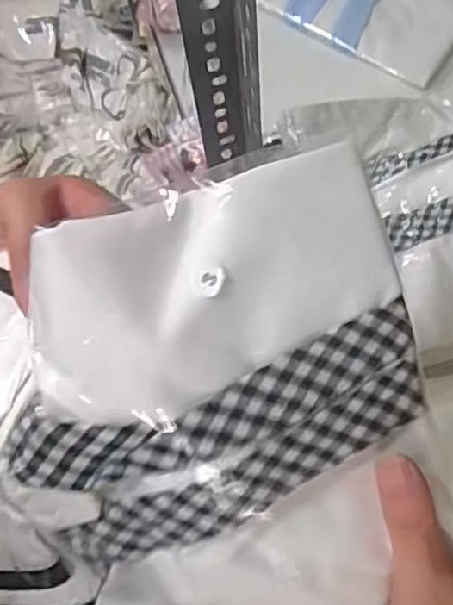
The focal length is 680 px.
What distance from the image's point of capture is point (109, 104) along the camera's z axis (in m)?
2.527

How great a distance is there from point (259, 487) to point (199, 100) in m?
0.351

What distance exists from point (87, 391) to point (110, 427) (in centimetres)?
1.5

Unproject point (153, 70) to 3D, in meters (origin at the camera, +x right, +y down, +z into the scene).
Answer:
(-0.264, -0.844, 2.462)

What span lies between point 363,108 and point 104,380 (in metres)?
0.383

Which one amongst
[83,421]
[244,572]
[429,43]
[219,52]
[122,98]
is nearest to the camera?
[83,421]

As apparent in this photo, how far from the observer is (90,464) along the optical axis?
264 millimetres

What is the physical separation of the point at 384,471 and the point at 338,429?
2.5 centimetres

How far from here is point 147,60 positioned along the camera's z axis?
2430 mm

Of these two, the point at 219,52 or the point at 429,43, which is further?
the point at 429,43

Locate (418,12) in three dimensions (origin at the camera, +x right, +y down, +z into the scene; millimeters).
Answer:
(204, -308, 692)

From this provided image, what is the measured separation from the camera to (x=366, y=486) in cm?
28.8

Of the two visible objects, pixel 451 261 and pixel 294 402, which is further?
pixel 451 261

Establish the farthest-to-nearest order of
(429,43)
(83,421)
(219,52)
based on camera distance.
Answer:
(429,43)
(219,52)
(83,421)

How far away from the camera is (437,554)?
0.273 meters

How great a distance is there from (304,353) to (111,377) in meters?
0.072

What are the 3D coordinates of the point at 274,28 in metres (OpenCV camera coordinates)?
(0.050, -0.289, 0.699)

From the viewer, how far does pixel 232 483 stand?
0.861 feet

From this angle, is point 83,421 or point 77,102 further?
point 77,102

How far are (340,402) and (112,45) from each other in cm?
260.1

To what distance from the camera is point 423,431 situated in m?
0.288

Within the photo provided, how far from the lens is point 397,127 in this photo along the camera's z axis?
0.536 m

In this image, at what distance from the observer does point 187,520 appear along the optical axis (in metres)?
0.268
